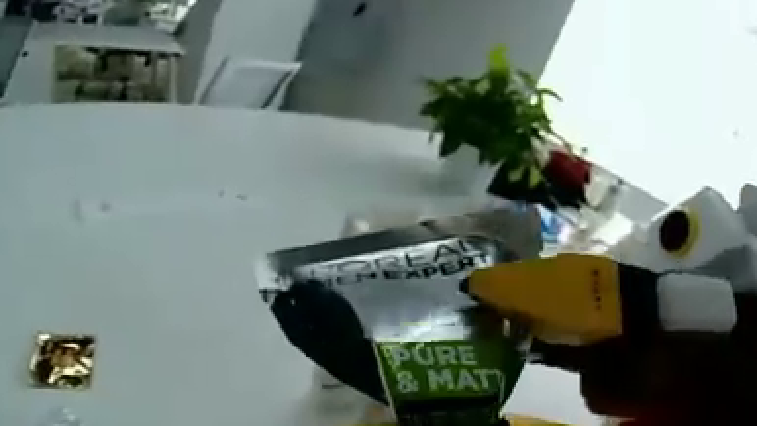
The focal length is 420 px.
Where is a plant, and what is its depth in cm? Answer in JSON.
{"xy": [493, 112], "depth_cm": 97.0}
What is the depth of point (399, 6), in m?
2.693
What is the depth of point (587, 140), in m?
2.212
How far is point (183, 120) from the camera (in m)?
0.817
